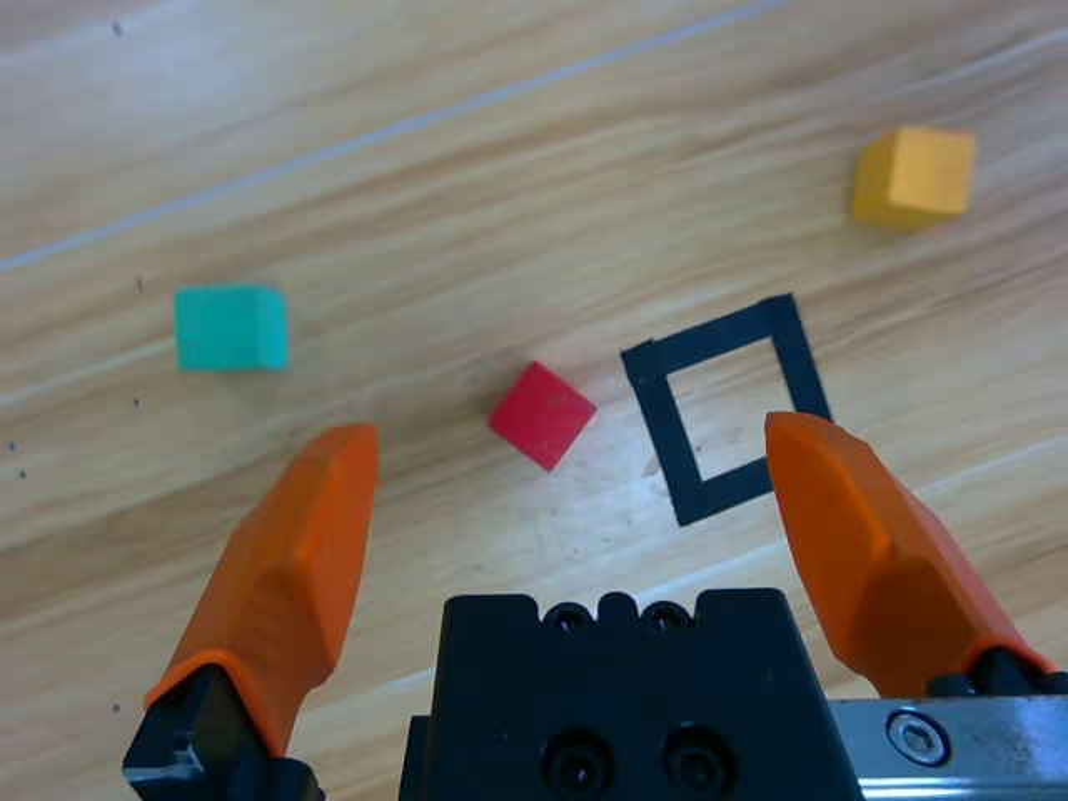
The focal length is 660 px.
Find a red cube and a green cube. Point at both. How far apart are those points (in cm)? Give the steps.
Red cube: pixel (543, 416), depth ≈ 32.0 cm
Green cube: pixel (231, 329), depth ≈ 31.2 cm
Gap in the image plane ≈ 15.5 cm
Depth gap = 32.0 − 31.2 = 0.8 cm
Total distance = √(gap in the image plane² + depth gap²) = √(15.5² + 0.8²) = 15.5 cm
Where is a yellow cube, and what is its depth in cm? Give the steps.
Location: (913, 176)
Edges: (908, 228), (919, 129)
Span in pixels = √((919 − 908)² + (228 − 129)²) = 100 px
Physical span ≈ 5.0 cm
Depth = focal length × physical span / span in pixels = 660 × 5.0 / 100 = 33.0 cm
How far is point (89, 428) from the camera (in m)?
0.35
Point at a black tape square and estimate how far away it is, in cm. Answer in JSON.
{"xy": [773, 317], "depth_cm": 36.4}
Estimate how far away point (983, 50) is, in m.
0.36
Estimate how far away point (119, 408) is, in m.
0.35
